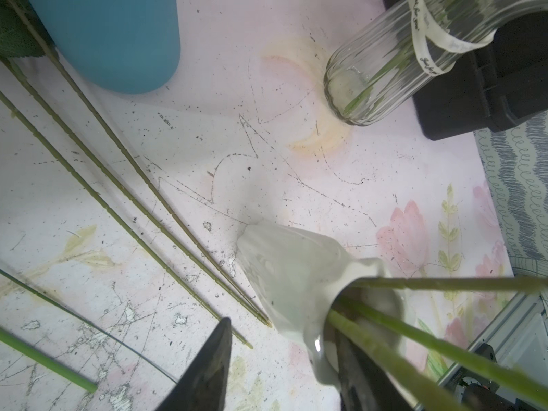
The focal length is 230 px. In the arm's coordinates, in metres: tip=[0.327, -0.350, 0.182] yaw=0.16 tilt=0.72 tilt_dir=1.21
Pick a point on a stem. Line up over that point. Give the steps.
Stem: pixel (10, 341)
Going straight down, the gripper lands at: (222, 271)
Gap right in the image ≈ -0.159 m
Gap up in the image ≈ -0.040 m
Image right, in the arm's axes = (cos(yaw), sin(yaw)) = (cos(0.16), sin(0.16)) = (0.987, 0.159)
Image up, in the arm's axes = (-sin(yaw), cos(yaw)) = (-0.159, 0.987)
Move = gap right · image right + gap up · image up = -0.159 · (0.987, 0.159) + (-0.040) · (-0.159, 0.987) = (-0.151, -0.065) m
Goal = tip + move = (0.327, -0.350) + (-0.151, -0.065) = (0.176, -0.415) m
Distance to move = √((-0.151)² + (-0.065)²) = 0.164 m
Lined up already (within 0.02 m)? 0.164 ≥ 0.02, so no
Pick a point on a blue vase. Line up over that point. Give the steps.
Blue vase: pixel (117, 40)
Going straight down, the gripper lands at: (222, 271)
Gap right in the image ≈ -0.088 m
Gap up in the image ≈ 0.163 m
Image right, in the arm's axes = (cos(yaw), sin(yaw)) = (cos(0.16), sin(0.16)) = (0.987, 0.159)
Image up, in the arm's axes = (-sin(yaw), cos(yaw)) = (-0.159, 0.987)
Move = gap right · image right + gap up · image up = -0.088 · (0.987, 0.159) + 0.163 · (-0.159, 0.987) = (-0.113, 0.147) m
Goal = tip + move = (0.327, -0.350) + (-0.113, 0.147) = (0.214, -0.203) m
Distance to move = √((-0.113)² + 0.147²) = 0.185 m
Lined up already (within 0.02 m)? 0.185 ≥ 0.02, so no
